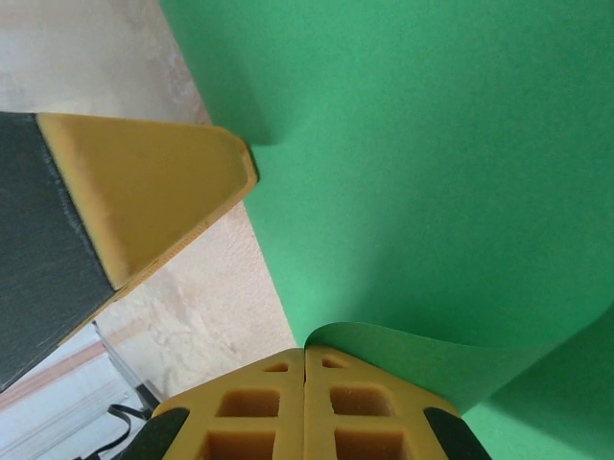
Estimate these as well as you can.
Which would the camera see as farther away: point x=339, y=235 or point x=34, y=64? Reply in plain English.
The farther one is point x=34, y=64.

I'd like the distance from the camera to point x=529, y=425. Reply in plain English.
7.5 cm from the camera.

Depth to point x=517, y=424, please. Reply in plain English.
Maybe 7.7 cm.

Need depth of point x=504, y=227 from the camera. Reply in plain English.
About 6.4 cm.

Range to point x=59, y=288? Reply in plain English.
That's 7.2 cm.

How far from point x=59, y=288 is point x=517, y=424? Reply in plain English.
Somewhere around 9.5 cm.

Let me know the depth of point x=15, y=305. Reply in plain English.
Its depth is about 7.2 cm.

